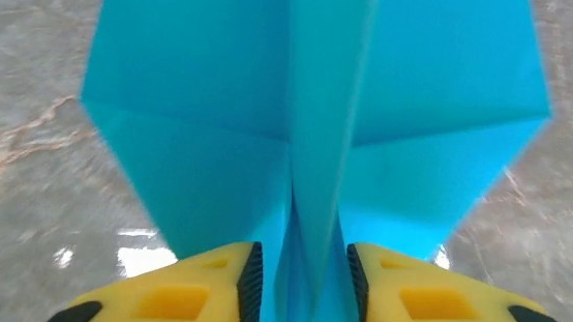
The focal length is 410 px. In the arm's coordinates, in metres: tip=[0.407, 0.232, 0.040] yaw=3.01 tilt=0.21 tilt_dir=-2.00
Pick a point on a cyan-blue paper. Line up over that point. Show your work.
Cyan-blue paper: at (294, 146)
Spot straight below the gripper: (301, 220)
Offset right in the picture: about -0.002 m
Offset up in the picture: about 0.022 m
Picture right, in the arm's axes = (cos(yaw), sin(yaw)) = (cos(3.01), sin(3.01)) = (-0.991, 0.131)
Picture up, in the arm's axes = (-sin(yaw), cos(yaw)) = (-0.131, -0.991)
Move = offset right * picture right + offset up * picture up = -0.002 * (-0.991, 0.131) + 0.022 * (-0.131, -0.991) = (-0.001, -0.022) m
New position = tip + move = (0.407, 0.232) + (-0.001, -0.022) = (0.406, 0.210) m
Length of the move = sqrt((-0.001)^2 + (-0.022)^2) = 0.022 m
Lined up to begin with (within 0.02 m)? 0.022 >= 0.02, so no
